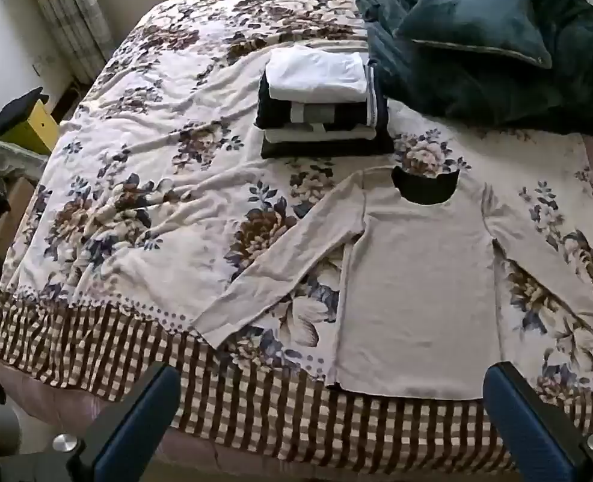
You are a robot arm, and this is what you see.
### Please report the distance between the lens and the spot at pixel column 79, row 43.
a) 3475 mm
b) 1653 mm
b) 1653 mm

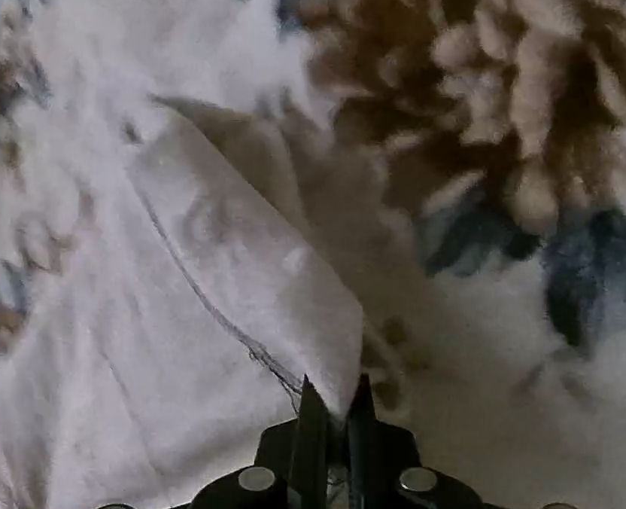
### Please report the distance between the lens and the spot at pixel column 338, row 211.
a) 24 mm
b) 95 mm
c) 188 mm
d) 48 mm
c) 188 mm

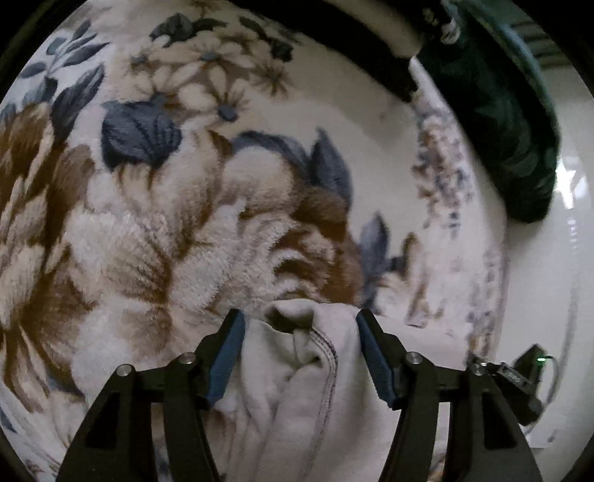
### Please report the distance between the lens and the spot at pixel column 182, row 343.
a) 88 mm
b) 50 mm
a) 88 mm

